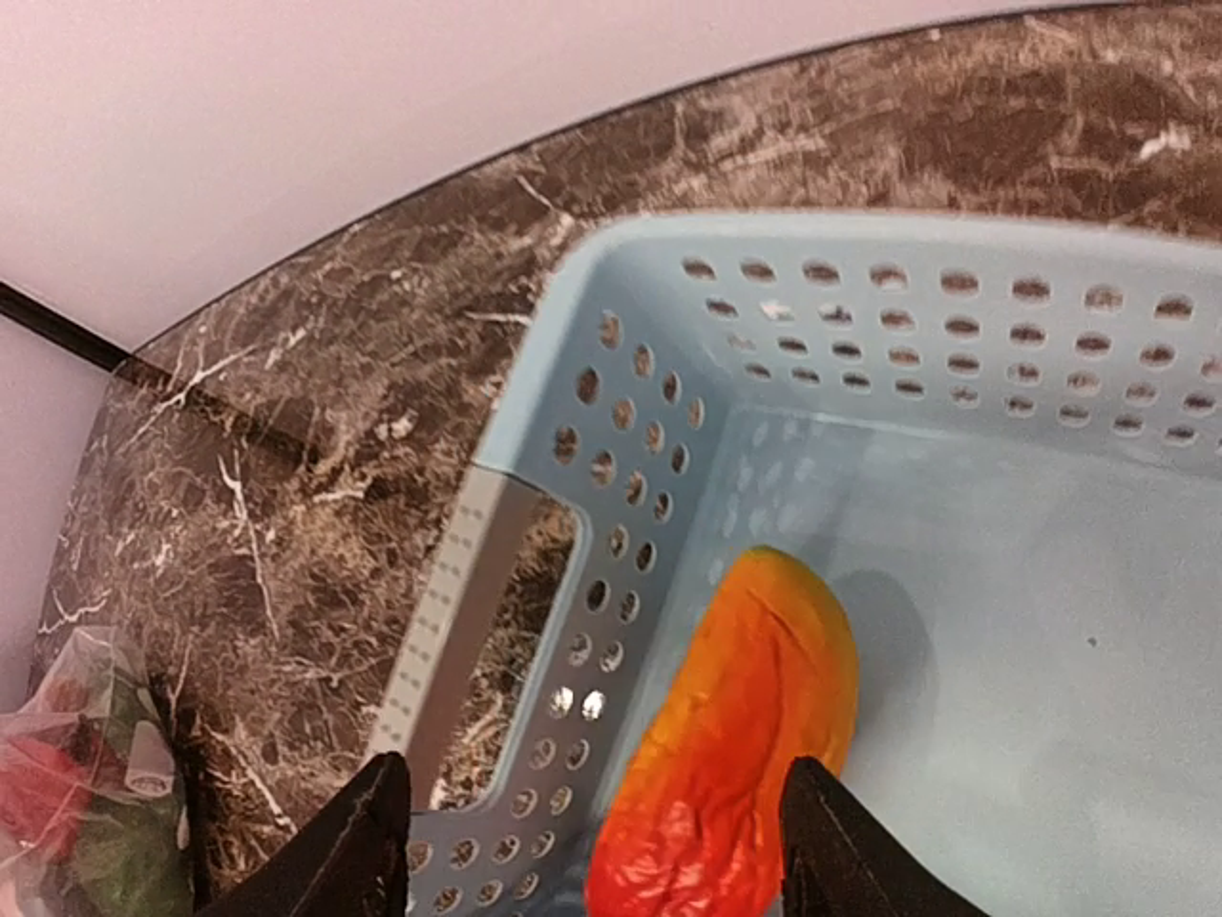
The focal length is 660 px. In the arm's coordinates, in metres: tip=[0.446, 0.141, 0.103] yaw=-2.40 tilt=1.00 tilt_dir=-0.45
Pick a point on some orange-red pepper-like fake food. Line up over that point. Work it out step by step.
Orange-red pepper-like fake food: pixel (760, 698)
Spot straight below the gripper: (697, 780)
Gap right in the picture ≈ 0.013 m
Gap up in the picture ≈ 0.018 m
Picture right, in the arm's axes = (cos(yaw), sin(yaw)) = (cos(-2.40), sin(-2.40)) = (-0.737, -0.675)
Picture up, in the arm's axes = (-sin(yaw), cos(yaw)) = (0.675, -0.737)
Move = gap right × picture right + gap up × picture up = 0.013 × (-0.737, -0.675) + 0.018 × (0.675, -0.737) = (0.003, -0.022) m
Goal = tip + move = (0.446, 0.141) + (0.003, -0.022) = (0.449, 0.119) m
Length of the move = √(0.003² + (-0.022)²) = 0.022 m
Lined up to begin with (within 0.02 m)? 0.022 ≥ 0.02, so no
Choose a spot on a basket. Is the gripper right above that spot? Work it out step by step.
Basket: pixel (948, 409)
Spot straight below the gripper: (697, 780)
Gap right in the picture ≈ 0.068 m
Gap up in the picture ≈ 0.086 m
Picture right, in the arm's axes = (cos(yaw), sin(yaw)) = (cos(-2.40), sin(-2.40)) = (-0.737, -0.675)
Picture up, in the arm's axes = (-sin(yaw), cos(yaw)) = (0.675, -0.737)
Move = gap right × picture right + gap up × picture up = 0.068 × (-0.737, -0.675) + 0.086 × (0.675, -0.737) = (0.008, -0.109) m
Goal = tip + move = (0.446, 0.141) + (0.008, -0.109) = (0.454, 0.032) m
Length of the move = √(0.008² + (-0.109)²) = 0.109 m
Lined up (within 0.02 m)? 0.109 ≥ 0.02, so no
